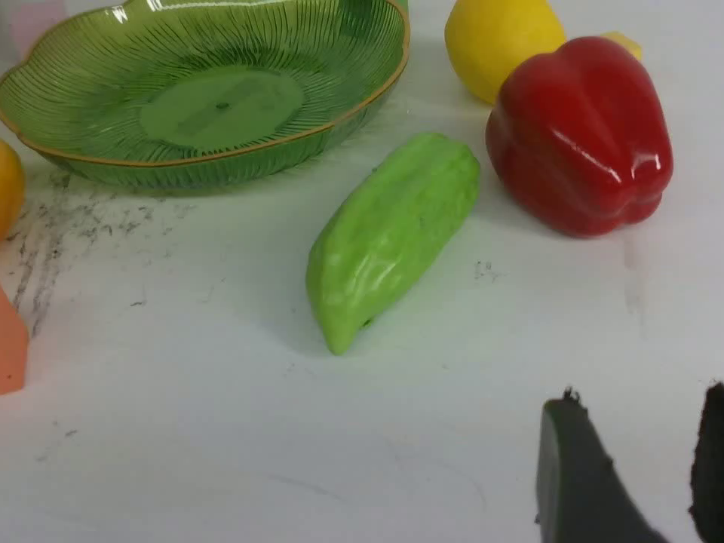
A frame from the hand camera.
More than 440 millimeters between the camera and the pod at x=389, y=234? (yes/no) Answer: no
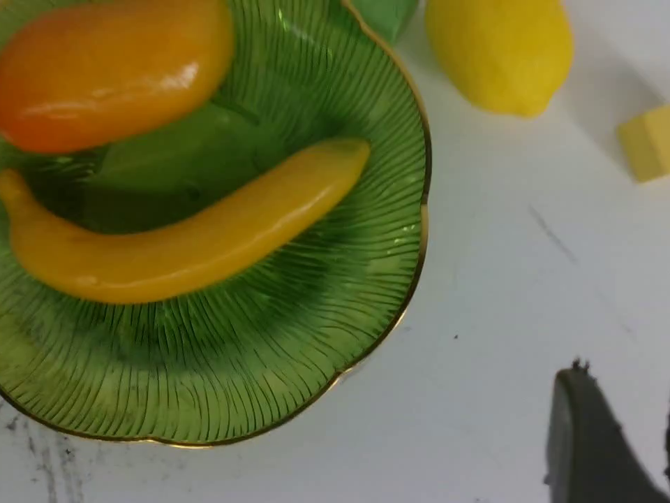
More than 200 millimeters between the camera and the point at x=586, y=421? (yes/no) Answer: no
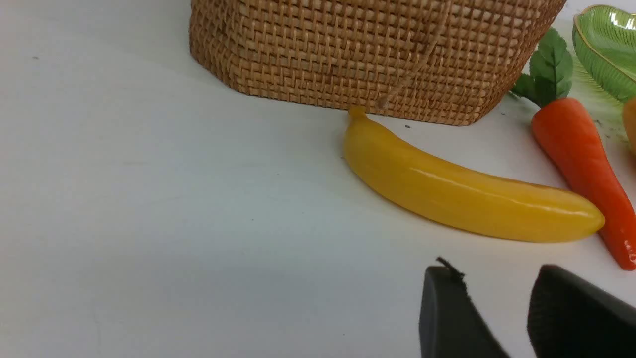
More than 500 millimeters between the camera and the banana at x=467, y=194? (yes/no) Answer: no
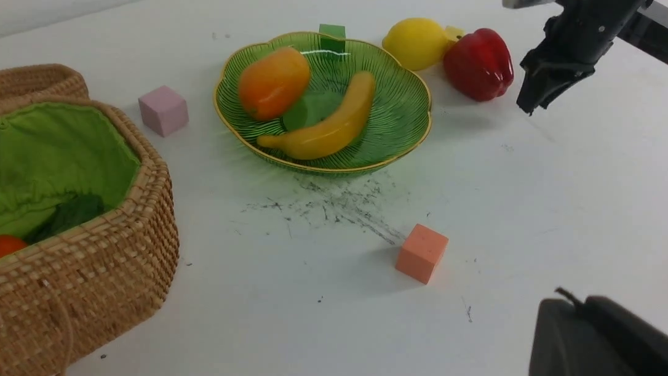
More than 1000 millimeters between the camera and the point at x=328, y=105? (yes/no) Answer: no
